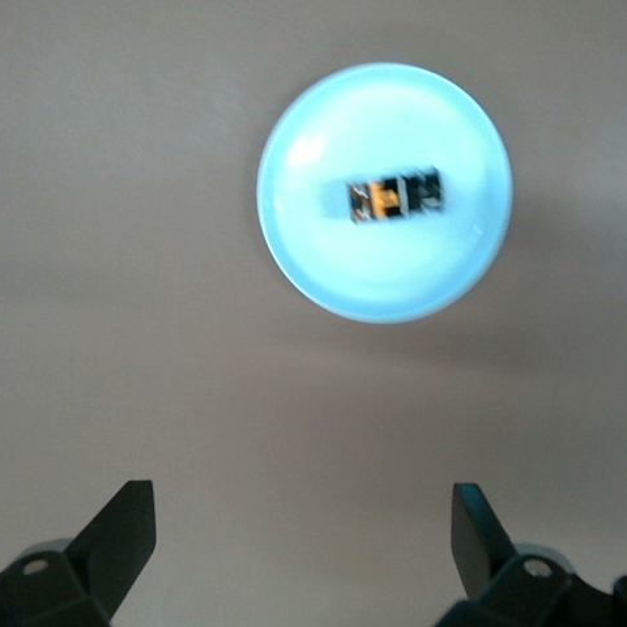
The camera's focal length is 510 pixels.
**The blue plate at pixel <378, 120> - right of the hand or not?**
Yes

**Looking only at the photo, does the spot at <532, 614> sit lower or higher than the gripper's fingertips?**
In the photo, the spot at <532, 614> appears lower than the gripper's fingertips.

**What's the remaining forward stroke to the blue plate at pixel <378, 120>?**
About 23 centimetres, forward only.

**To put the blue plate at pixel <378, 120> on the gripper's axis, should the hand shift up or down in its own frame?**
It's up in the gripper's frame.

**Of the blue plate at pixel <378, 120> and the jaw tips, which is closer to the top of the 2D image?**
The blue plate at pixel <378, 120> is nearer the top of the 2D image than the jaw tips.

